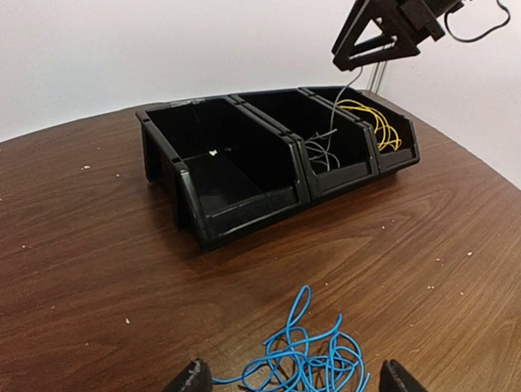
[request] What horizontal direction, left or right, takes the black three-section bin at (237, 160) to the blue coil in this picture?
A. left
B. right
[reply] B. right
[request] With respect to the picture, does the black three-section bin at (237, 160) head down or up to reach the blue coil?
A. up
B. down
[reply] B. down
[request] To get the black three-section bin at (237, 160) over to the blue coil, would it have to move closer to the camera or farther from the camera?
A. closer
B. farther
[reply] A. closer
